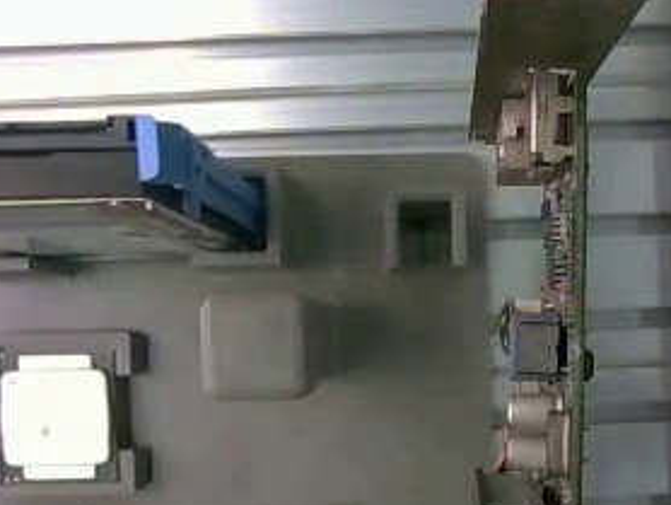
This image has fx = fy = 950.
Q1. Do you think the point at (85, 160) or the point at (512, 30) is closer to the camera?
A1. point at (512, 30)

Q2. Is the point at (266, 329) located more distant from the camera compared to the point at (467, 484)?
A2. no

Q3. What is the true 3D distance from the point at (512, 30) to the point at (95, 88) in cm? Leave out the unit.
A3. 32.2

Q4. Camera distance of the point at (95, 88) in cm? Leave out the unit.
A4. 42.7

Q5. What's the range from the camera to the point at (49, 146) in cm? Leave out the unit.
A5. 26.1

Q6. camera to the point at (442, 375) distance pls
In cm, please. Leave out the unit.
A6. 39.4

